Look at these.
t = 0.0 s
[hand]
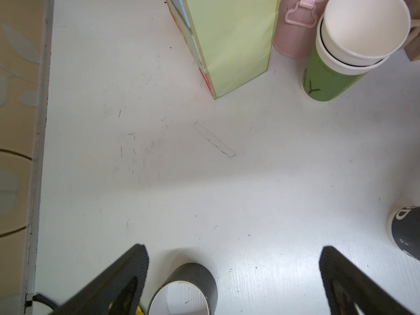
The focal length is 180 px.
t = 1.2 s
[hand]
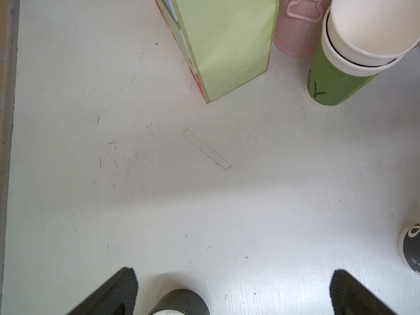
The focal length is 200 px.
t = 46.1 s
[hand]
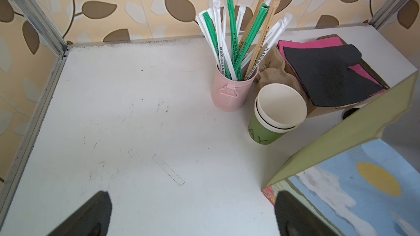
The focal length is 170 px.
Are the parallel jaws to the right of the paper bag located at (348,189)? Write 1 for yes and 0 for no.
0
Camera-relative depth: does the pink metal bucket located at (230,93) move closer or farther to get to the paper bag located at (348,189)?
closer
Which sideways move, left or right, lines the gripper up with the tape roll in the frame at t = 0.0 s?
left
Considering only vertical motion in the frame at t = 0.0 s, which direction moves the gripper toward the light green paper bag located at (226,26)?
up
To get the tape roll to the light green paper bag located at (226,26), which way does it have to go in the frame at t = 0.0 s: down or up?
up
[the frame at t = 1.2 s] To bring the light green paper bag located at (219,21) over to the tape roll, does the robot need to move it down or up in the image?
down
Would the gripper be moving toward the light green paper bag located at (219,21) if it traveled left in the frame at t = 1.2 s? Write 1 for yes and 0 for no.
1
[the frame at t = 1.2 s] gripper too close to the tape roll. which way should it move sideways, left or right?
right
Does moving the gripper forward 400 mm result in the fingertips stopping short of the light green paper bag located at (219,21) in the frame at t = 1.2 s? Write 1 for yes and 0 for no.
0
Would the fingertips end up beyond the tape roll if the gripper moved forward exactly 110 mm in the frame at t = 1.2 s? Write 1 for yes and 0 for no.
1
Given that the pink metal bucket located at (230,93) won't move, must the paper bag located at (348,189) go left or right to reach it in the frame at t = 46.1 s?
left
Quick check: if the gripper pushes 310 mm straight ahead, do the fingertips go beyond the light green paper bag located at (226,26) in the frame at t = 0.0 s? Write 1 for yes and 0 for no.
1
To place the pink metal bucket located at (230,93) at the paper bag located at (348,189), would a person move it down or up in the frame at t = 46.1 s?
down
